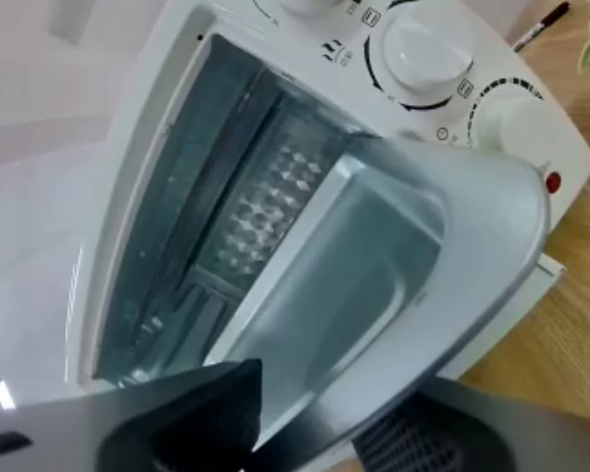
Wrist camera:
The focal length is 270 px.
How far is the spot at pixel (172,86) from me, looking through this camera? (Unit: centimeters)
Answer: About 12.2cm
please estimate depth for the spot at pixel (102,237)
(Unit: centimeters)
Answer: About 15.1cm
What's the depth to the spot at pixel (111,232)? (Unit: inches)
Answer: About 6.0in
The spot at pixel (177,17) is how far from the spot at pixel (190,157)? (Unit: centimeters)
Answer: About 8.8cm
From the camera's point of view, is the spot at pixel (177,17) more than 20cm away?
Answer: No
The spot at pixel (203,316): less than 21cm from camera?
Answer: No
